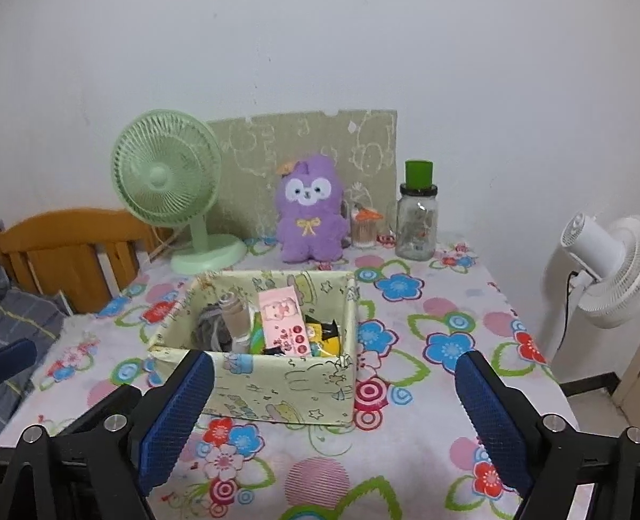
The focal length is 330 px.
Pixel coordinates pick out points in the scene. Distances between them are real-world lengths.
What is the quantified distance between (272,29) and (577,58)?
74.0cm

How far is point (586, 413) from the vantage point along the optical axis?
89.7 cm

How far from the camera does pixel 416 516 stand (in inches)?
7.97

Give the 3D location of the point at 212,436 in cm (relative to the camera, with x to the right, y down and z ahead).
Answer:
(-11.3, 18.2, 29.3)

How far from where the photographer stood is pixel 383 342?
1.363 feet

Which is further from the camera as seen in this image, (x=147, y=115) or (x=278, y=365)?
(x=147, y=115)

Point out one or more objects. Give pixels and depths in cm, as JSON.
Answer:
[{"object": "flowered tablecloth", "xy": [390, 459], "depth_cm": 26.0}, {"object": "fabric basket", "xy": [278, 390], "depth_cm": 27.7}, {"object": "purple plush", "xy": [310, 214], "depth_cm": 62.4}, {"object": "pink packet", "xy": [283, 321], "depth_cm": 31.6}]

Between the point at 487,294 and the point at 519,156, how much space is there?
38.6cm

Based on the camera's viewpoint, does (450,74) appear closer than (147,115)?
No

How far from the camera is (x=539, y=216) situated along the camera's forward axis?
2.281ft

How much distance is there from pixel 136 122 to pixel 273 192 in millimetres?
354

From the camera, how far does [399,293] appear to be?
51.9cm

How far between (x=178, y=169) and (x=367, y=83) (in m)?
0.419

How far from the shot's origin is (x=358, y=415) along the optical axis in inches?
12.35

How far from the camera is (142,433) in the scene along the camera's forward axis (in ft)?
0.217

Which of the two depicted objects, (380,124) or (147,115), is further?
(380,124)

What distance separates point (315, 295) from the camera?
0.401 meters

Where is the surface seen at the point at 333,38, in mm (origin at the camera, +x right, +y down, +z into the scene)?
(23, -468, 578)
